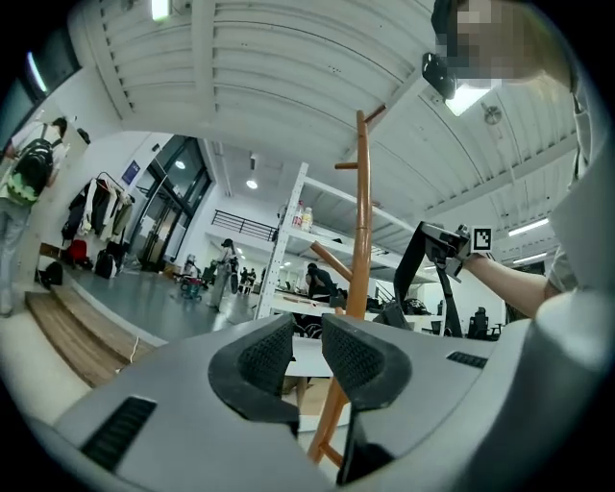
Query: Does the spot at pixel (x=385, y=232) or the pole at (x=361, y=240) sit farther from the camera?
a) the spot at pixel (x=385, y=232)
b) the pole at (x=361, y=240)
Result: a) the spot at pixel (x=385, y=232)
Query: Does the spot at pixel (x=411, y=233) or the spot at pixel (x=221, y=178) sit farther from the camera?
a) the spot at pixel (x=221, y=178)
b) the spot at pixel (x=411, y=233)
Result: a) the spot at pixel (x=221, y=178)
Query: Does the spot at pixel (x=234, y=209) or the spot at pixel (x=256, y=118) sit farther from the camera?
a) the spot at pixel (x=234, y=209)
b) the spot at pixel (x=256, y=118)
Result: a) the spot at pixel (x=234, y=209)
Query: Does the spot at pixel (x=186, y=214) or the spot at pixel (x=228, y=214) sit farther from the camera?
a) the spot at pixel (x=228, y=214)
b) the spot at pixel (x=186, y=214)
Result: a) the spot at pixel (x=228, y=214)
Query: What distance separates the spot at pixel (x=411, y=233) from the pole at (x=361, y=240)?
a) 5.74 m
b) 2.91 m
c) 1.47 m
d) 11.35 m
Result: c) 1.47 m
